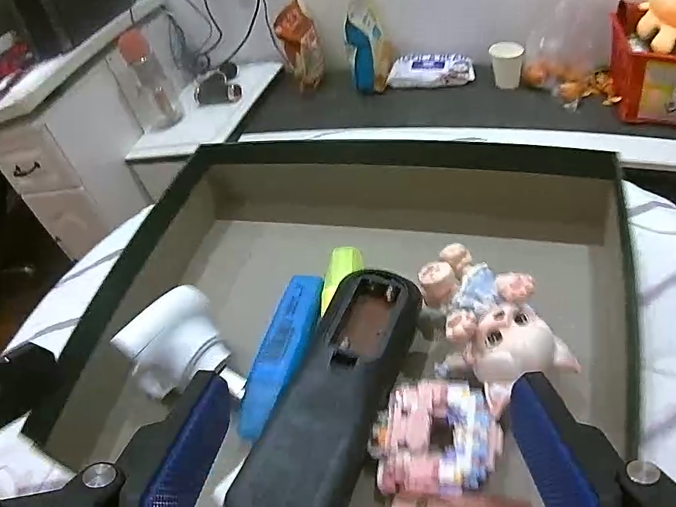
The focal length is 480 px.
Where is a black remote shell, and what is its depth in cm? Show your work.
Position in the image: (330, 408)
Opposite edges: (285, 384), (373, 431)
Apparent span = √((373 - 285)² + (431 - 384)²) = 100 px
Physical span ≈ 4.4 cm
Distance from the camera = focal length · physical span / apparent span = 480 · 4.4 / 100 = 21.1 cm
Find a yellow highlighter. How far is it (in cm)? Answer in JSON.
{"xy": [343, 263], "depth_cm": 26.9}
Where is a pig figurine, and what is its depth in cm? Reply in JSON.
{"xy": [508, 331], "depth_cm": 19.8}
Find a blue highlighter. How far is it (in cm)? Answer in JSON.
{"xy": [284, 346], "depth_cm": 24.4}
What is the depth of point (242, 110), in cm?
104.9
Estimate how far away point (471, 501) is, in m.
0.155
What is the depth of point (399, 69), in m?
1.044
